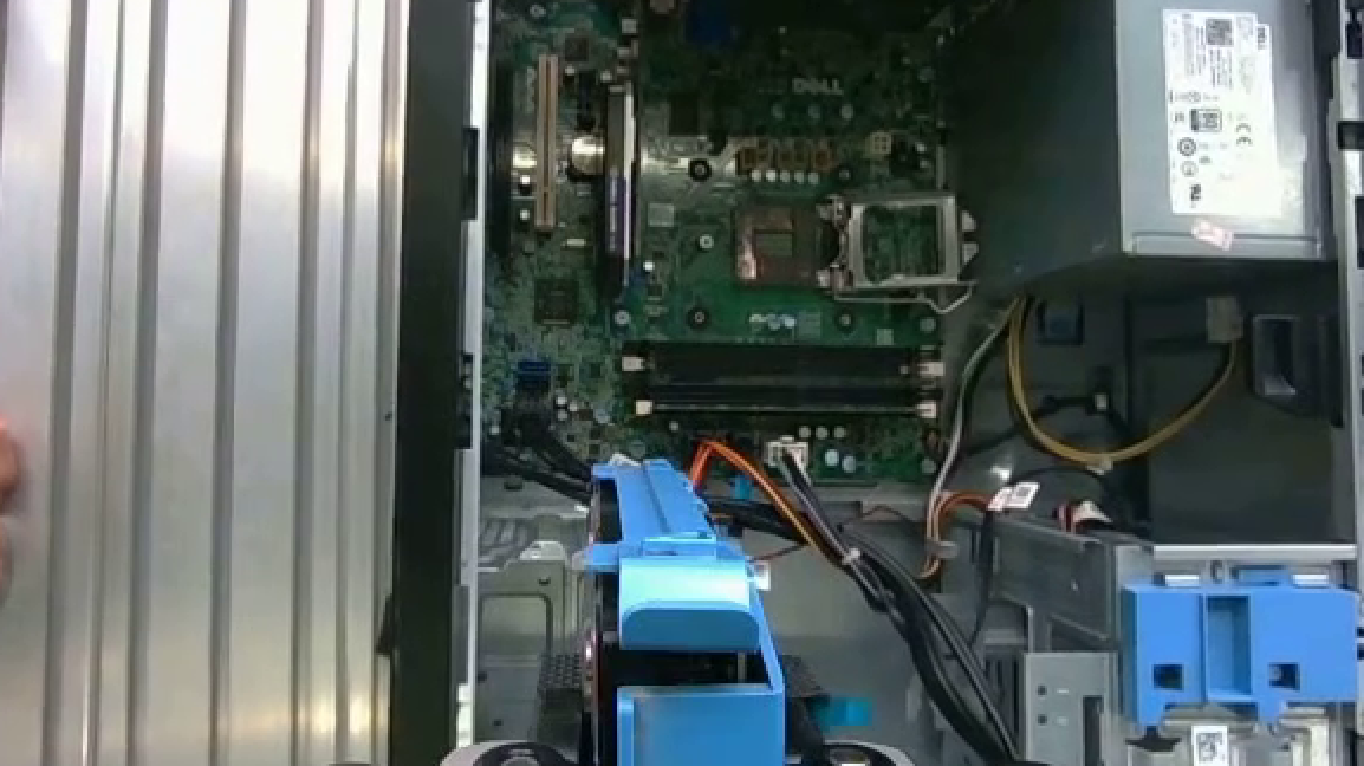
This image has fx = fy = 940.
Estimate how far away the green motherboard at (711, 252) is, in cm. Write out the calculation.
True span ~ 20.1 cm
Edges: (698, 436), (726, 42)
Span in the image = sqrt((726 - 698)**2 + (436 - 42)**2) = 395 px
Distance = focal length * true span / span in the image = 940 * 20.1 / 395 = 47.8 cm
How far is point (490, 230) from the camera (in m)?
0.462
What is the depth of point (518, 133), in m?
0.467
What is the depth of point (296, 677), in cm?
46.1
